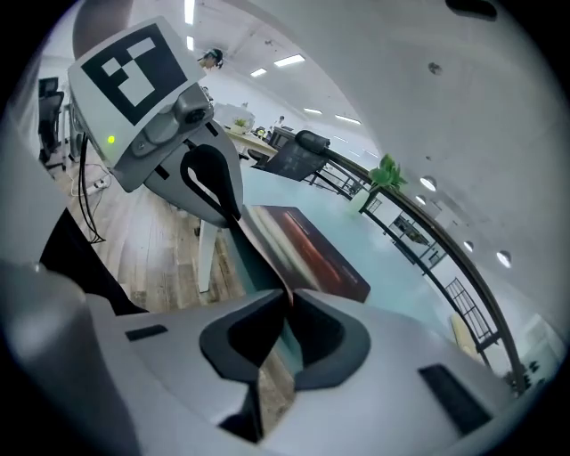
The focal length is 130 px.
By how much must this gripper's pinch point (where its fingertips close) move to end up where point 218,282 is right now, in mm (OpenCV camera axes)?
(-432, 318, 642)

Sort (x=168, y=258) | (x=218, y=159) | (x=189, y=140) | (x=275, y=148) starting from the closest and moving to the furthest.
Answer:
(x=189, y=140)
(x=218, y=159)
(x=168, y=258)
(x=275, y=148)

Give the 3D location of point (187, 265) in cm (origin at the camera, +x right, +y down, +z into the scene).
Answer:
(-64.3, 26.8, 71.6)

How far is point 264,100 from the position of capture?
4.43 m

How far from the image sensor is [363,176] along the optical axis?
0.83 metres

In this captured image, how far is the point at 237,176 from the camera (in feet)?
0.46

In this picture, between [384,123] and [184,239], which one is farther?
[384,123]

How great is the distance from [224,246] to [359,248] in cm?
97.1

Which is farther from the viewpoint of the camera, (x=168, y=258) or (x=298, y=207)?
(x=168, y=258)

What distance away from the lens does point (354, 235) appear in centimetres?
38.2

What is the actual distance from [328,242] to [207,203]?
0.729 ft

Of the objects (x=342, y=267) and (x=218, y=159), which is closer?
(x=218, y=159)

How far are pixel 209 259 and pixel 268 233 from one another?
0.45 metres

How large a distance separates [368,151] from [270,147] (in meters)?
4.92

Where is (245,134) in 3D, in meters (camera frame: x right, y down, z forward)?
(-0.489, -1.016, 1.325)

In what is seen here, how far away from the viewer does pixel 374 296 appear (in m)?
0.20

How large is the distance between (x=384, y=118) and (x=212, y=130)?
12.010ft

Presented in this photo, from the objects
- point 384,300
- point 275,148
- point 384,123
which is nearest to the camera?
point 384,300

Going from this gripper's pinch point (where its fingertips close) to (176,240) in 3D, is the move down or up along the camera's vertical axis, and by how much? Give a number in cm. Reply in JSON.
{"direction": "down", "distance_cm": 6.9}

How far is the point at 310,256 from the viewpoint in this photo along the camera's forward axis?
0.20 metres

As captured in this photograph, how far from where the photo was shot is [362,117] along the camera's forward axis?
82.77 inches

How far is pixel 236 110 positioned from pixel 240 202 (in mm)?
1526

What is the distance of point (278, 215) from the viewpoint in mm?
248

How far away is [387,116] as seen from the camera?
2030mm

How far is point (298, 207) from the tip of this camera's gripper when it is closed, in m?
0.24

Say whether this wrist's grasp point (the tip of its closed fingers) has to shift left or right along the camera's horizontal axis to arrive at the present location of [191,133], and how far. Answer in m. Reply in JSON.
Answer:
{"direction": "left", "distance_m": 0.078}

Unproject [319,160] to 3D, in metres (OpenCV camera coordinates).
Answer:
(0.240, -0.491, 0.970)
